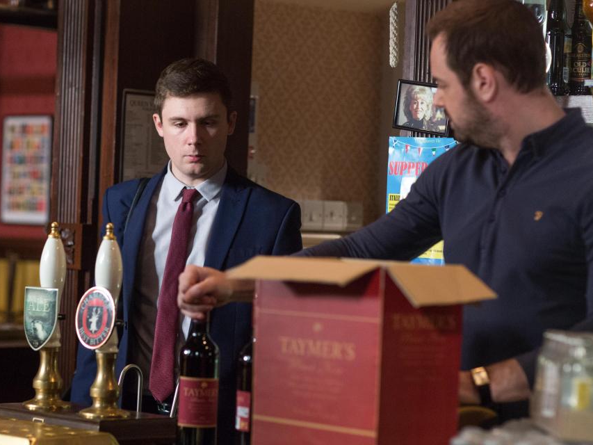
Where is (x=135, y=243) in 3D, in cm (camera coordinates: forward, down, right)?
(268, 6, -46)

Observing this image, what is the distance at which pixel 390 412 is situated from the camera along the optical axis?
1.32 metres

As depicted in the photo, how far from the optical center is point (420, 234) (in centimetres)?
210

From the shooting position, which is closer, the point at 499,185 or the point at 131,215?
the point at 499,185

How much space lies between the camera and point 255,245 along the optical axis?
271 centimetres

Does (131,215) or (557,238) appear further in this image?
(131,215)

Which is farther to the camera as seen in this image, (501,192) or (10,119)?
(10,119)

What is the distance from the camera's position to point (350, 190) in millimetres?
7812

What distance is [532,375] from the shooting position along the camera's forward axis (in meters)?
1.55

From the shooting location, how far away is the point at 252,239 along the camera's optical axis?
2.70m

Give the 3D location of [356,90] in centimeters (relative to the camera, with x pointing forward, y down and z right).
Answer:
(781, -109, 50)

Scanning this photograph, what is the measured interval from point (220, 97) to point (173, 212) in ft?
1.18

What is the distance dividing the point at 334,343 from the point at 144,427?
2.72 feet

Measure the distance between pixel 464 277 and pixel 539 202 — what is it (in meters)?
0.42

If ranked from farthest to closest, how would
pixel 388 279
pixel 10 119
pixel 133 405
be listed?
pixel 10 119, pixel 133 405, pixel 388 279

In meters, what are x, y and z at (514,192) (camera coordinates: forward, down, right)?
(1.83, -0.06, 0.42)

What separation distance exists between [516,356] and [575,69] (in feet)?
5.68

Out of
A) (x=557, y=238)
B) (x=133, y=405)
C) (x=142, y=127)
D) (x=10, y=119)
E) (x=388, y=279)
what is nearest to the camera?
(x=388, y=279)

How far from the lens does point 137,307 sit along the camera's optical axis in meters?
2.63

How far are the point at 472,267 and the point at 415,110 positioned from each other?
1.17 metres

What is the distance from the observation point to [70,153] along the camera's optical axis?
4.33 meters

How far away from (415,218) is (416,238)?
49 mm

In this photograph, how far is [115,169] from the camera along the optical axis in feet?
13.7
